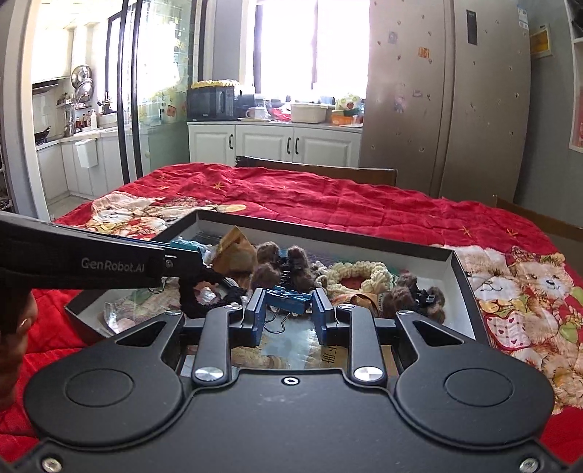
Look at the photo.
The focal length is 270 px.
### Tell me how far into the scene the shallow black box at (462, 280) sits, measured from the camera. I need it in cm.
22.1 centimeters

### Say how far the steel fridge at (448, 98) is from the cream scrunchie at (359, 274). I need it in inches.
49.1 inches

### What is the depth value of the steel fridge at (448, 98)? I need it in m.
1.038 meters

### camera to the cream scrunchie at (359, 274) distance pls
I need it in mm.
261 millimeters

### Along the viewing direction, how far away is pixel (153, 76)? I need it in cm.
165.3 centimeters

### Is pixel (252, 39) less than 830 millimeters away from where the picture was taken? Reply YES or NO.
NO

